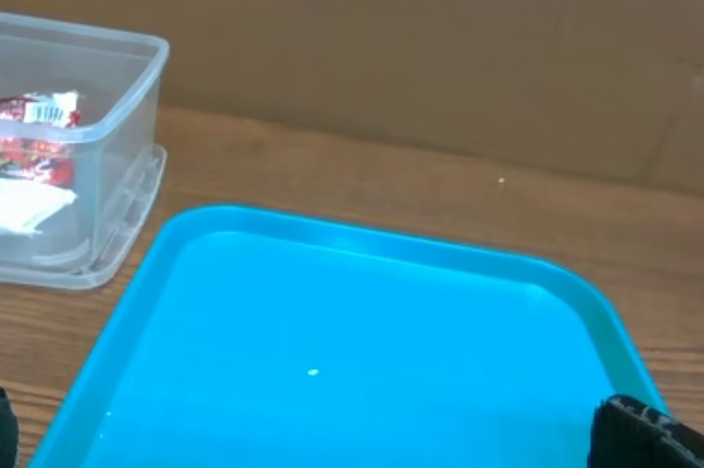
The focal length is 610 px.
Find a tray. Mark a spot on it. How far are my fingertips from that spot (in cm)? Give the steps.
Where the fingertips would meet: pixel (301, 419), depth ≈ 9.5 cm
Tray: pixel (348, 379), depth ≈ 32.7 cm
Forward = object depth - fingertip depth = 32.7 - 9.5 = 23.2 cm
Right of the fingertips ≈ 2.3 cm
Down from the fingertips ≈ 6.0 cm
Straight-line distance = √(forward² + right² + down²) = √(23.2² + 2.3² + 6.0²) = 24.1 cm
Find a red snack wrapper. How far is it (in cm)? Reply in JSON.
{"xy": [26, 158], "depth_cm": 32.1}
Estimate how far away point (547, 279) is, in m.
0.42
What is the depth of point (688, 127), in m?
0.58
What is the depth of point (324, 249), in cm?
42.7
